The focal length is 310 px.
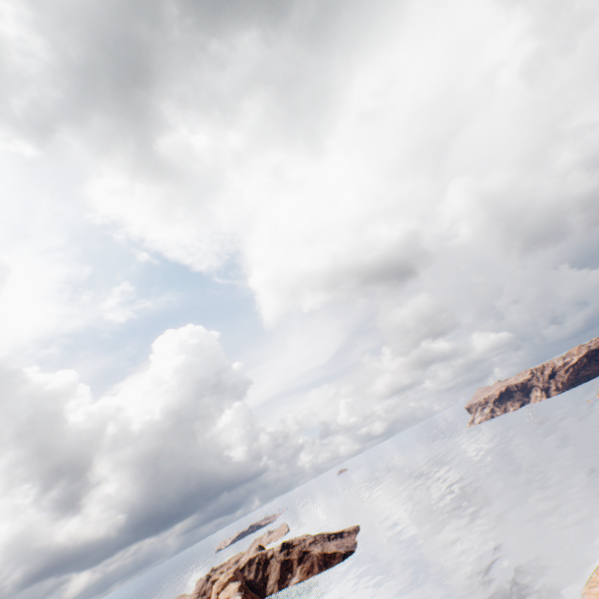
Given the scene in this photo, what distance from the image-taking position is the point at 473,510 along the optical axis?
248 ft

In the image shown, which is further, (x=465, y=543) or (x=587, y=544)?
(x=465, y=543)

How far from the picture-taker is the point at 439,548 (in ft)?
217

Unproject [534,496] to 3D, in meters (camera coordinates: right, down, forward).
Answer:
(50.79, 42.52, 66.92)

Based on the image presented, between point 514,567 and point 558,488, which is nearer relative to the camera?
point 514,567

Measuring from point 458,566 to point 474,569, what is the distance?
428 centimetres

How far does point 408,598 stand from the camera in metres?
54.5

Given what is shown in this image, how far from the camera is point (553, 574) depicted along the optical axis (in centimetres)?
4286

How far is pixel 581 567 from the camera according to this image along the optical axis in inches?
1637

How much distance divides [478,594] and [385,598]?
19694mm

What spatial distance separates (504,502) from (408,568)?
27.1 metres

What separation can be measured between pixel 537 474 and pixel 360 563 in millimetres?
49319

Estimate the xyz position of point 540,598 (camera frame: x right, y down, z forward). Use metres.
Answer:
(31.24, 38.72, 40.09)

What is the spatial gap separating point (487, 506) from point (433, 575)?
25.9 m

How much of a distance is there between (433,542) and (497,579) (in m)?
25.3

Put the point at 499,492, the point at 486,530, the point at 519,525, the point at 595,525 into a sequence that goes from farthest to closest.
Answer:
the point at 499,492 > the point at 486,530 > the point at 519,525 > the point at 595,525

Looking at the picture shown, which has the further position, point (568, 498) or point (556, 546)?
point (568, 498)

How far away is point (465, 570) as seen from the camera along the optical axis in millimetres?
54047

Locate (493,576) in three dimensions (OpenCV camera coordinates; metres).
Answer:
(30.51, 43.58, 48.73)

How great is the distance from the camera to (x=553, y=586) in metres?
40.9

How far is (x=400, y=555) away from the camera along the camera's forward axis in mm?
72334

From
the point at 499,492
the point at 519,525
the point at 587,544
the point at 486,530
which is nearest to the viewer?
the point at 587,544

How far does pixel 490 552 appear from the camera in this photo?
55343 mm
